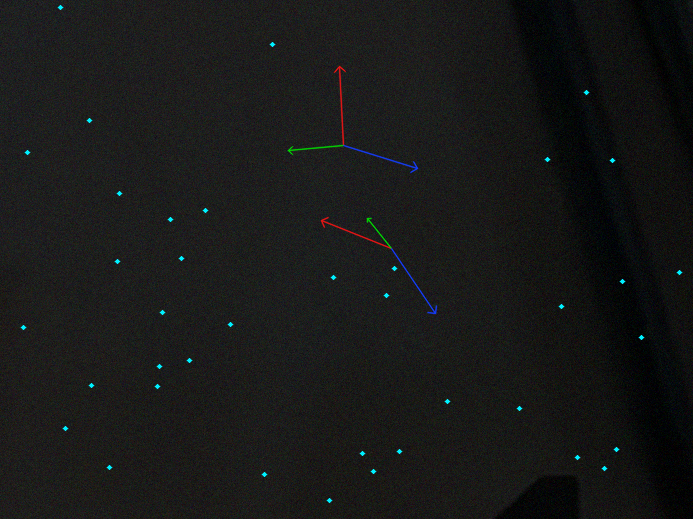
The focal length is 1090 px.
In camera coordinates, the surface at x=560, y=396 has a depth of 11.1 cm.
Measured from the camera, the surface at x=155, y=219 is 11.7 cm away.
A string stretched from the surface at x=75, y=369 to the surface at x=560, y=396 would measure 4.9 cm.
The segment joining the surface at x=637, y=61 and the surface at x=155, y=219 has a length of 5.1 cm.
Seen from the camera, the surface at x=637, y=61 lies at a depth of 11.0 cm.
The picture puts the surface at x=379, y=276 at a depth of 11.4 cm.
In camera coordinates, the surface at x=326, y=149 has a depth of 11.5 cm.
